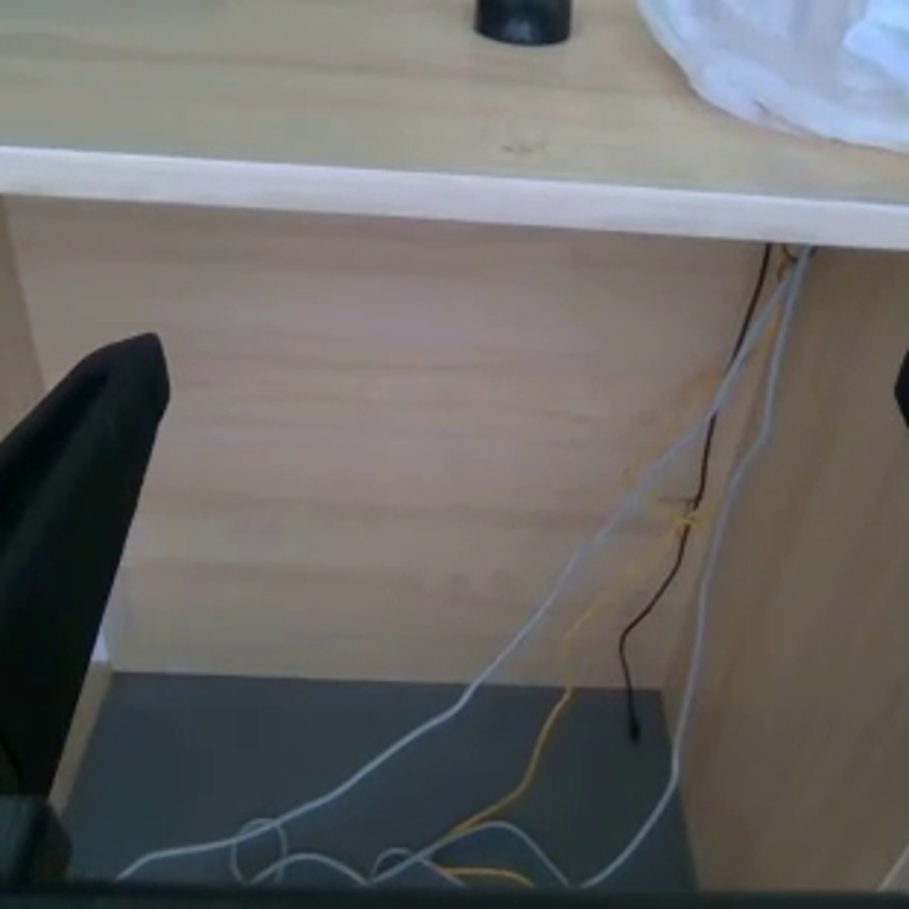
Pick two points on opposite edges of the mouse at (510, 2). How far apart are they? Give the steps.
True size ≈ 4.9 cm
Opposite edges: (477, 2), (571, 2)
Size in the image = 571 - 477 = 94 px
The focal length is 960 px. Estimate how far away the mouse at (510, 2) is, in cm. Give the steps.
Distance from the camera = focal length · true size / size in the image = 960 · 4.9 / 94 = 50.0 cm
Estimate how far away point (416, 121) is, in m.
0.39
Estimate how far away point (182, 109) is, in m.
0.38
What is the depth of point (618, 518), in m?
1.10
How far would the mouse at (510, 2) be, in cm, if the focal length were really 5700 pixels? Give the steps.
Distance from the camera = focal length · true size / size in the image = 5700 · 4.9 / 94 = 297.1 cm
